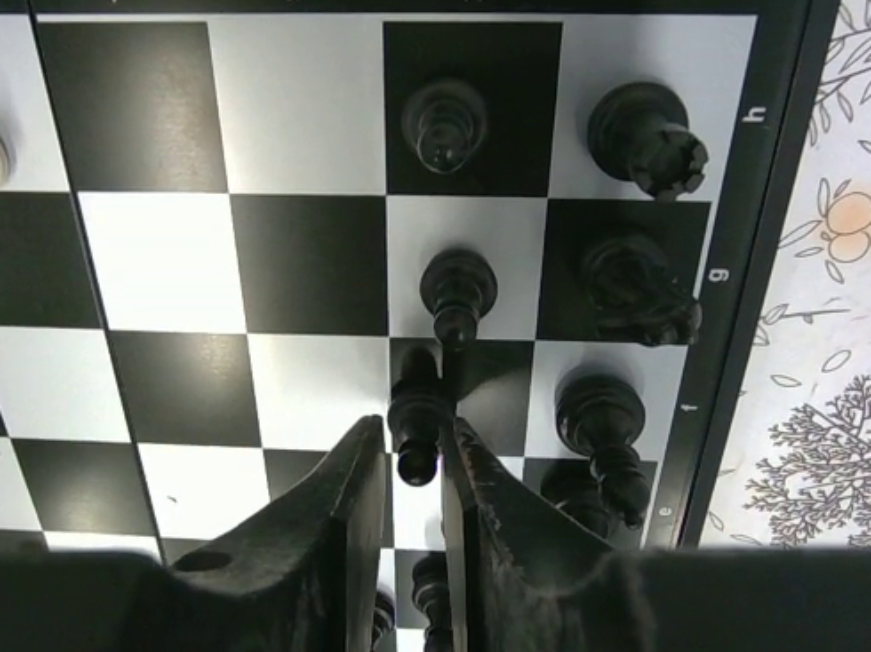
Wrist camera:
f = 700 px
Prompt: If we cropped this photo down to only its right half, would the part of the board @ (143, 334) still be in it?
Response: no

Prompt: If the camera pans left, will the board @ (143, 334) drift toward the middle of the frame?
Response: yes

